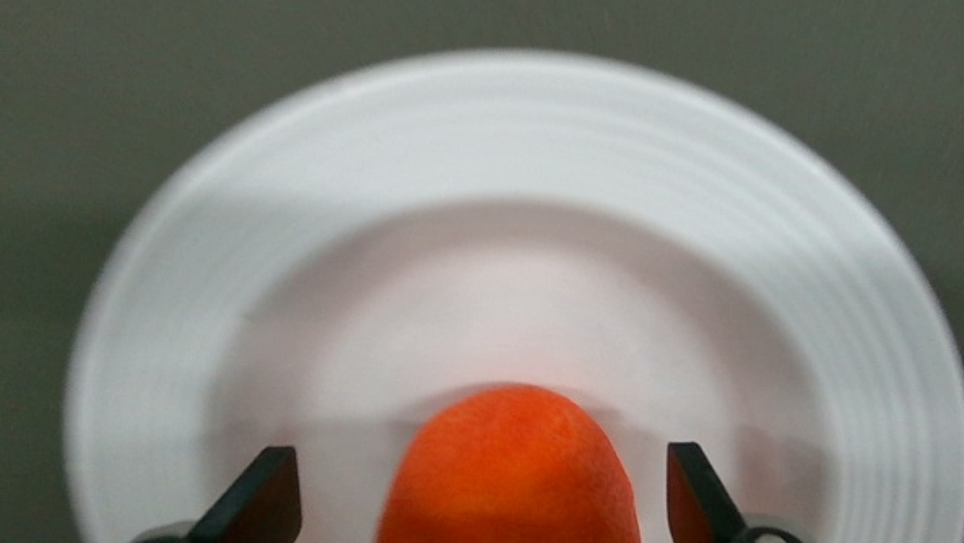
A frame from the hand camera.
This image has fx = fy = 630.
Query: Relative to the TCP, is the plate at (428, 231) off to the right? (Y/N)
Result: N
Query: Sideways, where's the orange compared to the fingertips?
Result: right by 0.8 centimetres
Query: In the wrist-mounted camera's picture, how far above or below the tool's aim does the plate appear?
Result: up by 6.7 centimetres
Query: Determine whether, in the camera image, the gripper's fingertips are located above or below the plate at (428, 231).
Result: below
